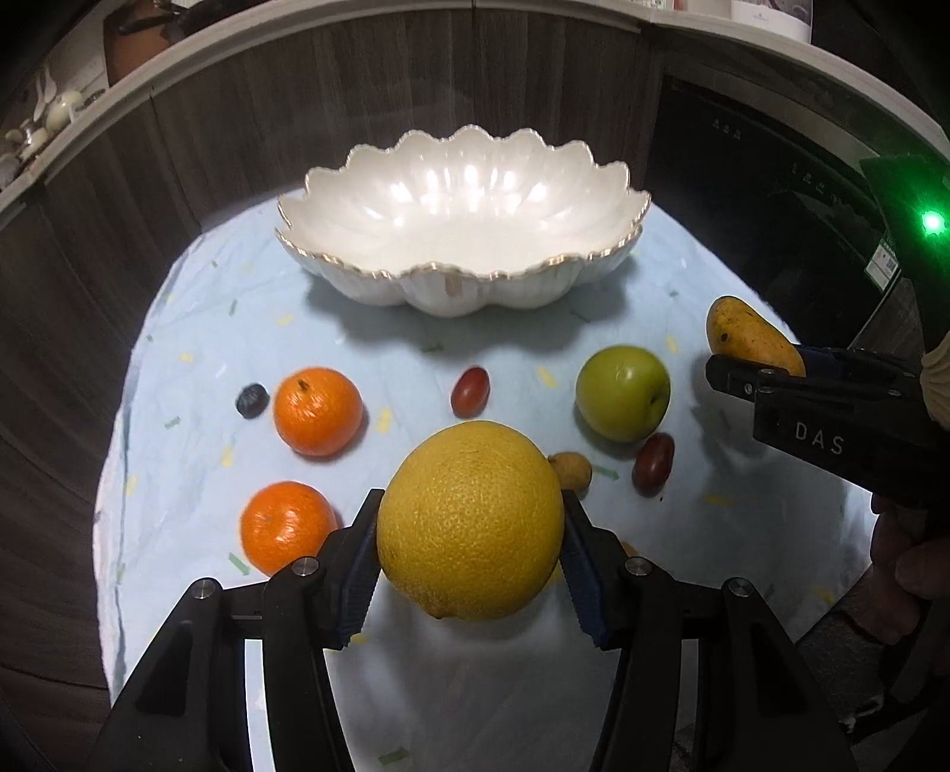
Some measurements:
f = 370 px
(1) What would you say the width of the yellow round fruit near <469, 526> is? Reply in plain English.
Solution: Just about 48mm.
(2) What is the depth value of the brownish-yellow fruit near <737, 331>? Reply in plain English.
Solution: Looks like 144mm.
